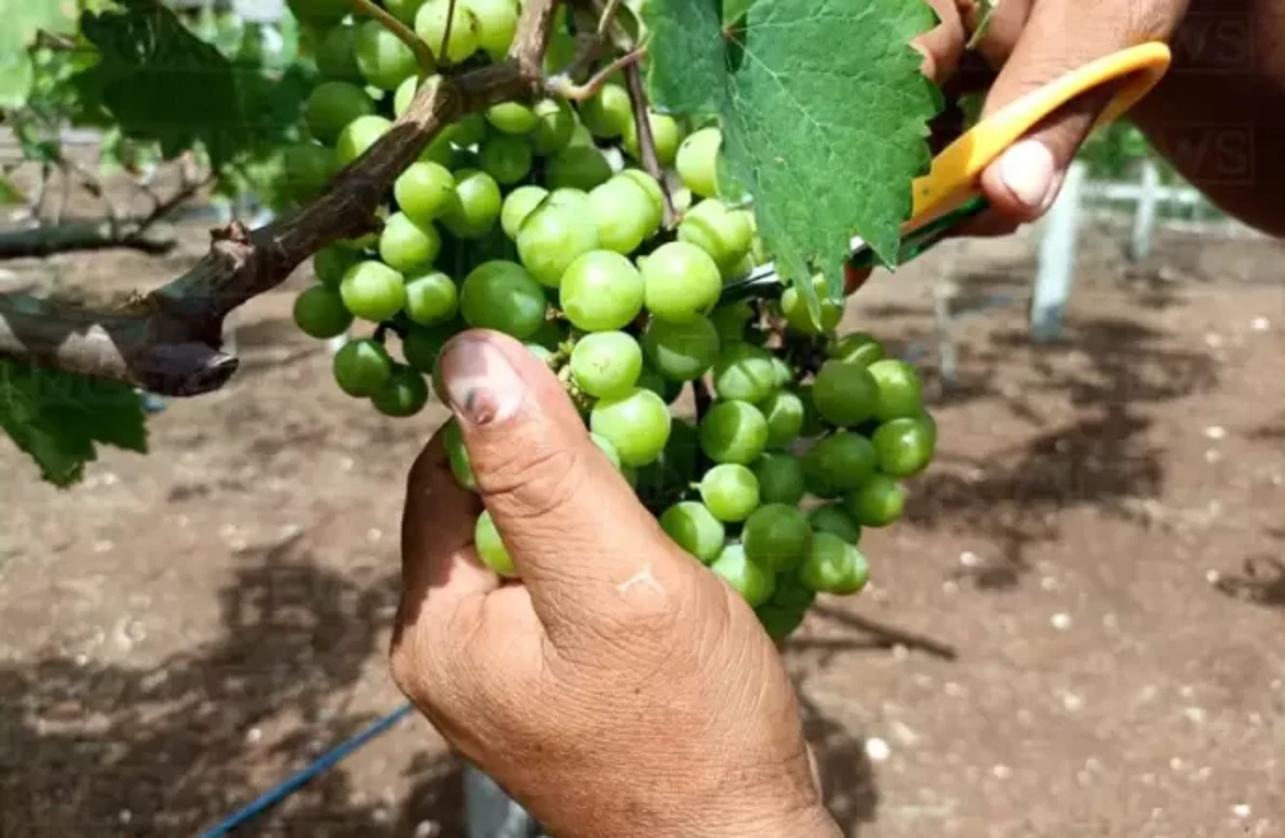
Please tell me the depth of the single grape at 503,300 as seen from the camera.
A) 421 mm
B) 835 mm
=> A
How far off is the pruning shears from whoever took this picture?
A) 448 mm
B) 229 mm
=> A
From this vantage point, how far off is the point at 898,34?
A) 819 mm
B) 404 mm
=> B
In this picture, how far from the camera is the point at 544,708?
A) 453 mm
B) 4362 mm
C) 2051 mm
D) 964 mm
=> A
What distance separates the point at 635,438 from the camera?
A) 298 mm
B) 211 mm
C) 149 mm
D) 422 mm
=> D
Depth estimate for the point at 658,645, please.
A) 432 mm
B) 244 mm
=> A
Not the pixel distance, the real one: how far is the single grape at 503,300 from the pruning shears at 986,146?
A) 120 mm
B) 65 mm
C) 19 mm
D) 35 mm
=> A
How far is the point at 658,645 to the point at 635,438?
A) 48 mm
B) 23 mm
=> A
